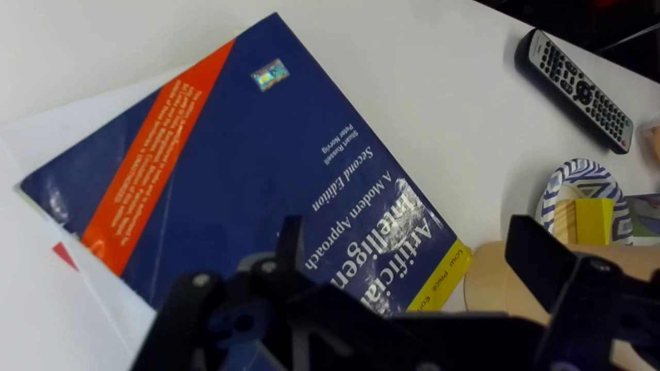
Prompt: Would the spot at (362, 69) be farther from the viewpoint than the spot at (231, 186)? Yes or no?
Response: Yes.

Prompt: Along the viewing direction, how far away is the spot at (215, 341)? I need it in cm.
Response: Roughly 10.6cm.

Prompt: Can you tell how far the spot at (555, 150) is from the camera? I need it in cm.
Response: Roughly 44.3cm.

